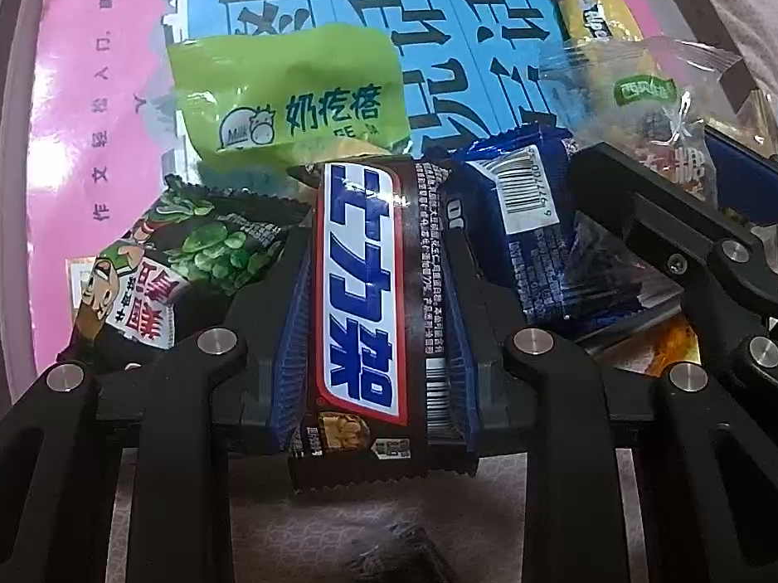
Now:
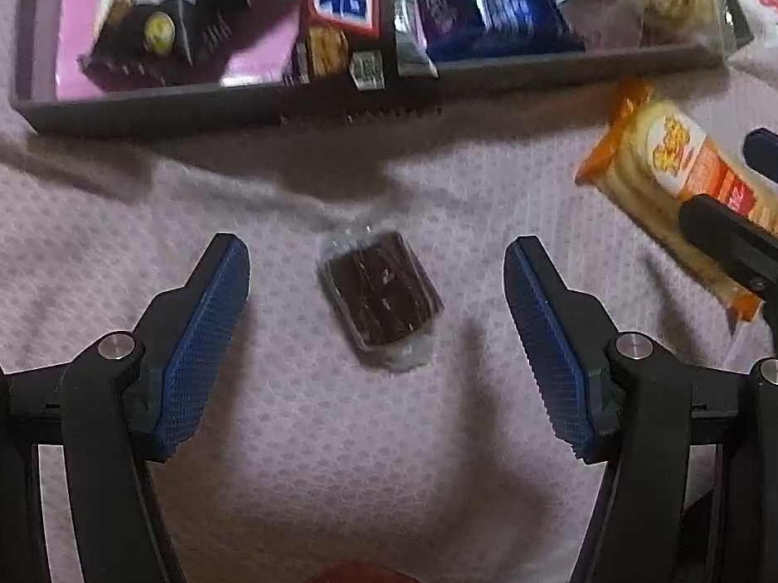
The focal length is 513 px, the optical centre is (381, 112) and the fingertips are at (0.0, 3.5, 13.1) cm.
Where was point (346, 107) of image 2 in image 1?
[367, 474]
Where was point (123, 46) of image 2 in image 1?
[99, 360]
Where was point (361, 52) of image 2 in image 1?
[385, 438]
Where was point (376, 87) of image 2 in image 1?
[401, 458]
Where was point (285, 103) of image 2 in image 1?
[295, 474]
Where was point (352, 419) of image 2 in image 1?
out of view
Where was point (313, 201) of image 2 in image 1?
[334, 509]
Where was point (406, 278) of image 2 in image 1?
out of view
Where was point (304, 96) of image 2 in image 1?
[317, 466]
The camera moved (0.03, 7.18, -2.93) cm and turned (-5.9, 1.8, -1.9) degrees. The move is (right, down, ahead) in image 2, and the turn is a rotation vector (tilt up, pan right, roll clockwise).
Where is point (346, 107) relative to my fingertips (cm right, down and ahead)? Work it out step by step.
Same point in image 1: (367, 474)
Lens distortion: too large to triangulate
Estimated depth ≈ 13.5 cm
Right of the camera = (x − centre x) × depth / focal length = (346 − 381) × 13.5 / 513 = -0.9 cm
Down from the camera = (y − centre y) × depth / focal length = (107 − 112) × 13.5 / 513 = -0.1 cm
Offset = (right, down, depth) − fingertips = (-0.9, -0.1, 13.5) − (0.0, 3.5, 13.1) = (-0.9, -3.6, 0.4) cm
Between the fingers? no
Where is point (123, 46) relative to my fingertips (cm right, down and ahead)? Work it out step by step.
Same point in image 1: (99, 360)
Lens distortion: too large to triangulate
Estimated depth ≈ 13.3 cm
Right of the camera ≈ -7.4 cm
Down from the camera ≈ -1.9 cm
Offset = (right, down, depth) − fingertips = (-7.4, -1.9, 13.3) − (0.0, 3.5, 13.1) = (-7.4, -5.4, 0.2) cm
Between the fingers? no
